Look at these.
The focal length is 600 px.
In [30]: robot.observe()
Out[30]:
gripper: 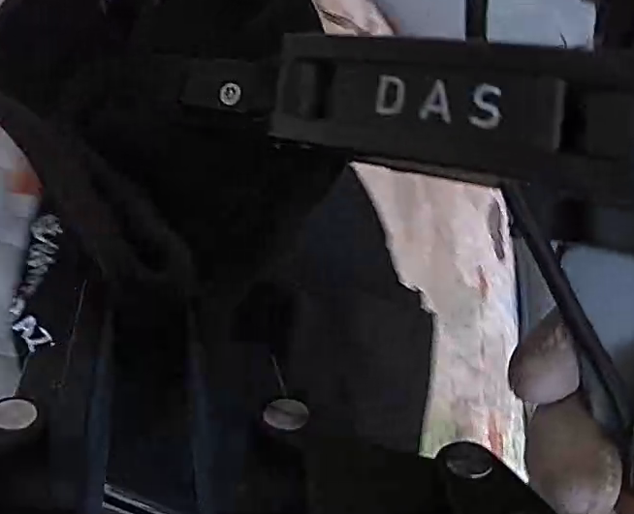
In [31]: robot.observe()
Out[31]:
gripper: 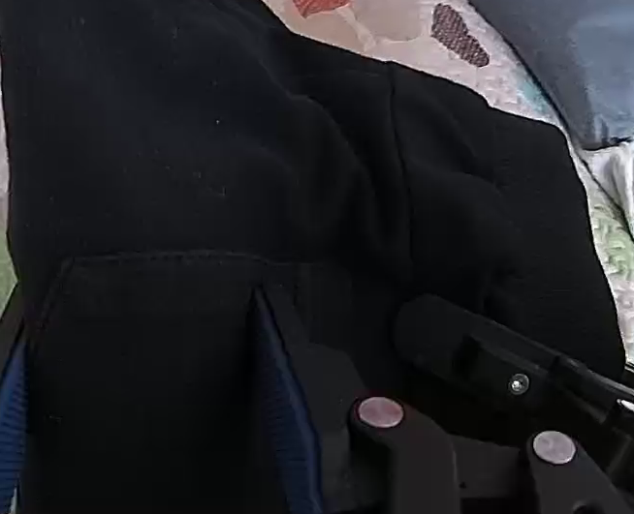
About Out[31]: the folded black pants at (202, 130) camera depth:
119 mm.
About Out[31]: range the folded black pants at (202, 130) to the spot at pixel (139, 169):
18 mm.
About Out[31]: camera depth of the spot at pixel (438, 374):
150 mm.
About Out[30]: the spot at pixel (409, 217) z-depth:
488 mm.
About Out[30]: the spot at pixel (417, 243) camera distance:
491 mm.
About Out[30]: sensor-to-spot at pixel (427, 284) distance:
497 mm.
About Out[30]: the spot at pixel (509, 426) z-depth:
640 mm.
